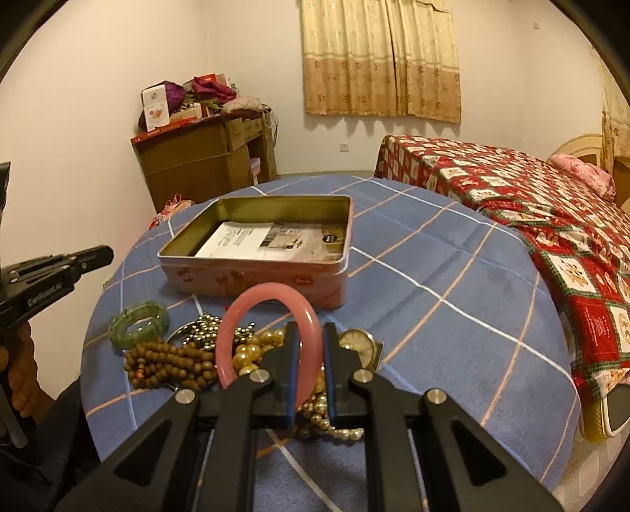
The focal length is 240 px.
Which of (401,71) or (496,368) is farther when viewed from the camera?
(401,71)

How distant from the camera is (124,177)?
0.96 meters

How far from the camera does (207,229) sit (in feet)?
1.04

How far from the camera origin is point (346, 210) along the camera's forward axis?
309mm

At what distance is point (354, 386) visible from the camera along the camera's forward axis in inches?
2.86

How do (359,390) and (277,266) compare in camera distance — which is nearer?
(359,390)

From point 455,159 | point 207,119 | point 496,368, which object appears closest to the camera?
point 496,368

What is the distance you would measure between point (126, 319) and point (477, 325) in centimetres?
32.9

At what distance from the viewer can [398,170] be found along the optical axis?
105.5 centimetres

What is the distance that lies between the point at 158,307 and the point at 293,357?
0.599ft

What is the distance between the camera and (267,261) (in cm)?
19.4

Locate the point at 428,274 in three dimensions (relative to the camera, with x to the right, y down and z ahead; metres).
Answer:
(0.127, 0.006, 0.231)

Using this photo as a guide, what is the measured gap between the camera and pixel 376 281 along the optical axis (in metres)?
0.23

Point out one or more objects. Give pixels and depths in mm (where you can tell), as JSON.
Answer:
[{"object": "open pink tin", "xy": [256, 272], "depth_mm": 202}, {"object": "blue plaid cloth", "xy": [453, 276], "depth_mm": 222}, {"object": "watch", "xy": [360, 345]}, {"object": "green bangle", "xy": [138, 323]}, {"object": "smooth pink bangle", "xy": [272, 299]}]

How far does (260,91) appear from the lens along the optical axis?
1.76m

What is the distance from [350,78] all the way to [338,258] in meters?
2.14

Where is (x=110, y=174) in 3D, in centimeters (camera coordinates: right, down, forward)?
(-100.3, -47.7, 85.0)

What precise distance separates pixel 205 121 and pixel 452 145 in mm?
1286
